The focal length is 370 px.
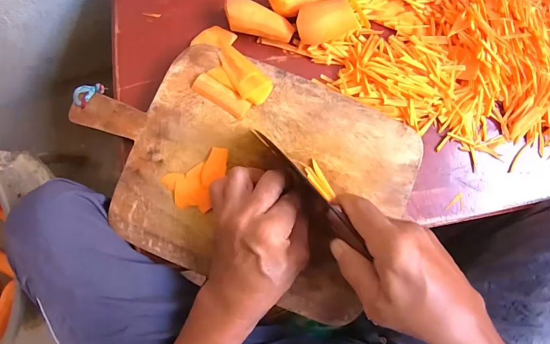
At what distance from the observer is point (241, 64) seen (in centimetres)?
38.6

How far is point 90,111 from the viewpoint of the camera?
1.251 feet

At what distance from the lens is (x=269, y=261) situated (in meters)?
0.295

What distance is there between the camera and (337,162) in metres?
0.383

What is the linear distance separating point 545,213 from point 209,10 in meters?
0.507

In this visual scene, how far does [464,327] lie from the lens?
235 mm

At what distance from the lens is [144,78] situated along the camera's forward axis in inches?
16.26

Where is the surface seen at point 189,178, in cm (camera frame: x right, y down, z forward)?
(-8.8, 0.5, 37.1)

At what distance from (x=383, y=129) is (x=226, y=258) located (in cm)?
21.7

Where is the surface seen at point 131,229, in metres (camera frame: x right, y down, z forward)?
(-0.152, 0.056, 0.361)

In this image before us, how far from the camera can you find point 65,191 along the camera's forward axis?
33.6 centimetres

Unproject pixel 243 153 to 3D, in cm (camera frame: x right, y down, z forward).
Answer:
(-3.2, -2.0, 38.1)

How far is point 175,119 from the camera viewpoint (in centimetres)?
38.2

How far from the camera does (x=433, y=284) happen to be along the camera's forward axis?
9.36 inches
